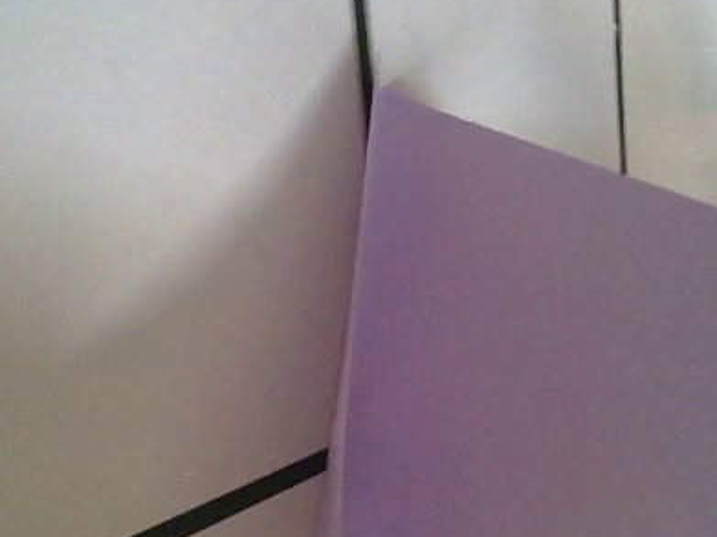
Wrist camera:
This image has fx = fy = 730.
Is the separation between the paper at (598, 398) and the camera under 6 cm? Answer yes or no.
No
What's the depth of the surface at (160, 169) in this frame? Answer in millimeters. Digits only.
101
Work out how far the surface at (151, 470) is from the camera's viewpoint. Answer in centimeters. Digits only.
9.9
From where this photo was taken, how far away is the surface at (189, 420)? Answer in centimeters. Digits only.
10.4
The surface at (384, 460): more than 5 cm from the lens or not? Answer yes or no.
Yes
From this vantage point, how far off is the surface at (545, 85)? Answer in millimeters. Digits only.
174
